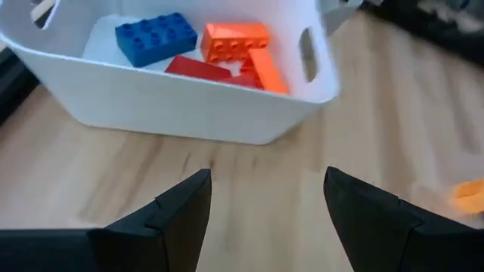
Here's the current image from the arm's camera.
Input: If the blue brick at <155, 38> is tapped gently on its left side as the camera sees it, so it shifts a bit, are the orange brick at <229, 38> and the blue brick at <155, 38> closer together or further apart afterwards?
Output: closer together
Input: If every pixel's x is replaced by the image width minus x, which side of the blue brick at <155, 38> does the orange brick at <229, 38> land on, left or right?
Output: left
